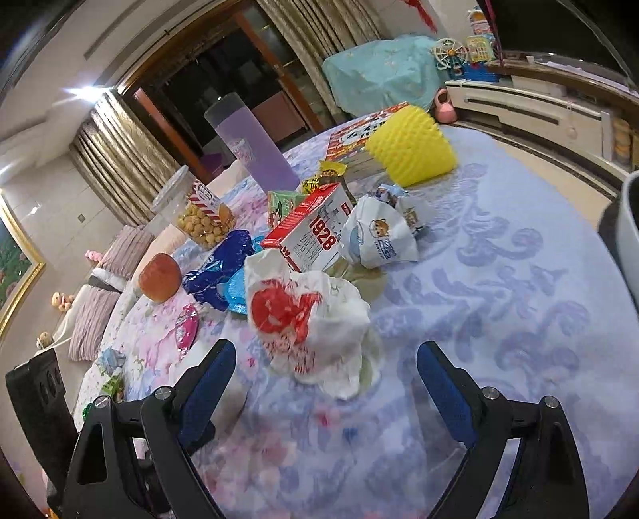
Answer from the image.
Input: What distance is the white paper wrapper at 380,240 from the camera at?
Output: 15.1 cm.
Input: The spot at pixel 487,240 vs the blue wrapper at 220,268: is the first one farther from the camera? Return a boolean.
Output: False
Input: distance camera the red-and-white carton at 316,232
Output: 20.3 cm.
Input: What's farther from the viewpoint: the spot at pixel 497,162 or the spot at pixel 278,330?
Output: The spot at pixel 497,162.
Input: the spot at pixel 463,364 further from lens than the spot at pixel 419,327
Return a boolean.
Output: False
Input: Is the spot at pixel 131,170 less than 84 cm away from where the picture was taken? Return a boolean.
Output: False
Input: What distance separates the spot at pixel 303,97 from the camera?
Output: 208.1 cm.
